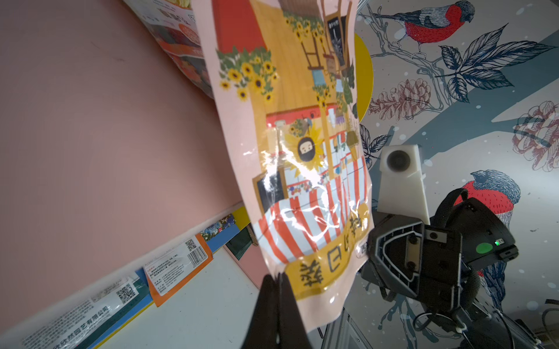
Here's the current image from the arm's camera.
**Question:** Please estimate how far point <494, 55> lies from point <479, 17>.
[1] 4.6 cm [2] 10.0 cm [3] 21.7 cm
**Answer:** 2

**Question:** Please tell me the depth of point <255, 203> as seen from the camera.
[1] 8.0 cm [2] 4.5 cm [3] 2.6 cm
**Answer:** 1

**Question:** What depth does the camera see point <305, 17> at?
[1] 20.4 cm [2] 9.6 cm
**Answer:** 2

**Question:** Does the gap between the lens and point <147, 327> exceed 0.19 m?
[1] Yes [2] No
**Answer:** 1

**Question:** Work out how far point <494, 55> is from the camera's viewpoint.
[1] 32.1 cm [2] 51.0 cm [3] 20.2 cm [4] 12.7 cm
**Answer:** 2

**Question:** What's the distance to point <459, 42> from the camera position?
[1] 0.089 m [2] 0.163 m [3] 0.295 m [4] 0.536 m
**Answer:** 4

